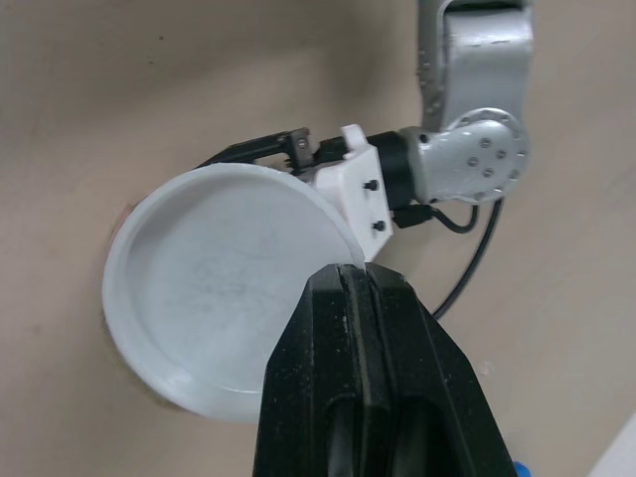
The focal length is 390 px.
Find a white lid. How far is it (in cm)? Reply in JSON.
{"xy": [214, 299], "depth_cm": 11.2}
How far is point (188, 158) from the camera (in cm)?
22.7
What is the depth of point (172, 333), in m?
0.111
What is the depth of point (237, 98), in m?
0.233
